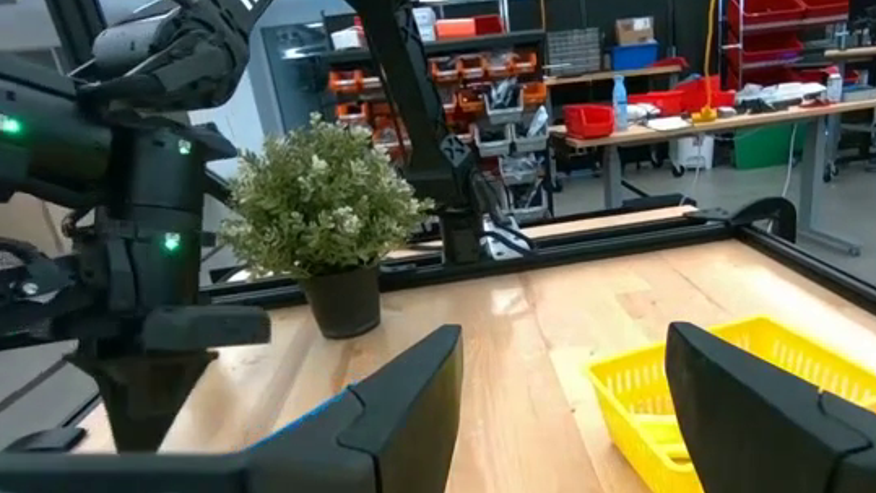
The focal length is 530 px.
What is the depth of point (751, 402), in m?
0.073
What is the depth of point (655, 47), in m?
3.858
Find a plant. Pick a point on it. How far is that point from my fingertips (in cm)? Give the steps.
Where the fingertips would meet: pixel (564, 343), depth ~ 10.9 cm
Plant: pixel (327, 209), depth ~ 48.5 cm
Ahead = object depth - fingertip depth = 48.5 - 10.9 = 37.6 cm
Right of the fingertips ~ -18.3 cm
Down from the fingertips ~ -6.0 cm
Distance = sqrt(ahead**2 + right**2 + down**2) = sqrt(37.6**2 + (-18.3)**2 + (-6.0)**2) = 42.2 cm
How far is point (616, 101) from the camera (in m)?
2.357
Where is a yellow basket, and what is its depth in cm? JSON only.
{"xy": [628, 376], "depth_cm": 36.0}
